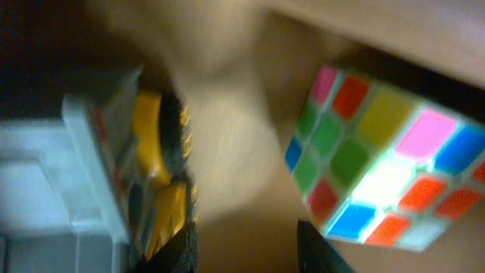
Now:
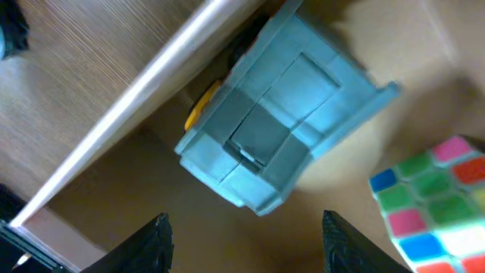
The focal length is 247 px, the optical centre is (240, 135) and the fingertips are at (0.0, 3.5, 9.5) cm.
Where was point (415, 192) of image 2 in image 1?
[317, 156]
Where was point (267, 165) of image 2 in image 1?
out of view
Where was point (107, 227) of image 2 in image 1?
out of view
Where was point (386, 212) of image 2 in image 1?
[306, 195]
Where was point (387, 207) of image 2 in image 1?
[304, 188]
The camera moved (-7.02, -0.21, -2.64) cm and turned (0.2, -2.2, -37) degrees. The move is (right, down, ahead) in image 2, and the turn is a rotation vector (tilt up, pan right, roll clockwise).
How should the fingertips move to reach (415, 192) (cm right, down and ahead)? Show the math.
Match in image 1: (317, 156)
Lens distortion: small
With the camera's turn undone = (317, 156) rotated by (-0.2, 2.2, 37) degrees = (298, 203)
Shift in x = 298 - 415 = -117 px
Pixels from centre = 298 - 240 = 58 px
Depth = (focal length * move right - pixels from centre * move ahead) / shift = (247 * (-7.02) - 58 * (-2.64)) / (-117) = (-1733.94 - (-153.12)) / (-117) = -1580.82 / (-117) = 13.5 cm
Right of the camera: about 9.7 cm
Down from the camera: about 3.2 cm
Offset = (right, down, depth) - fingertips = (9.7, 3.2, 13.5) - (0.0, 3.5, 9.5) = (9.7, -0.3, 4.0) cm
Between the fingers? no
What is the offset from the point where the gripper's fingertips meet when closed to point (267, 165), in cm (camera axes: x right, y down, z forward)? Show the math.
Match in image 1: out of view, so can't triangulate
Depth by eye: about 9.3 cm
Right of the camera = (x - centre x) * depth / focal length = (267 - 240) * 9.3 / 247 = 1.0 cm
Down from the camera = (y - centre y) * depth / focal length = (165 - 135) * 9.3 / 247 = 1.1 cm
Offset = (right, down, depth) - fingertips = (1.0, 1.1, 9.3) - (0.0, 3.5, 9.5) = (1.0, -2.4, -0.2) cm
Between the fingers? no
